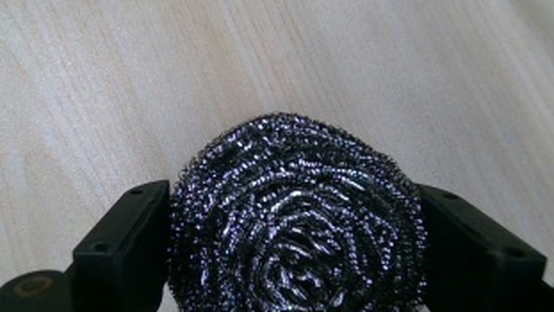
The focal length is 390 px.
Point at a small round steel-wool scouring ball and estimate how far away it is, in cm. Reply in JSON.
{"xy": [298, 271], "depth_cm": 6.7}
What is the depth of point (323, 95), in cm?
11.6
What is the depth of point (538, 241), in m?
0.113
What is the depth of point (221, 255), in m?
0.069
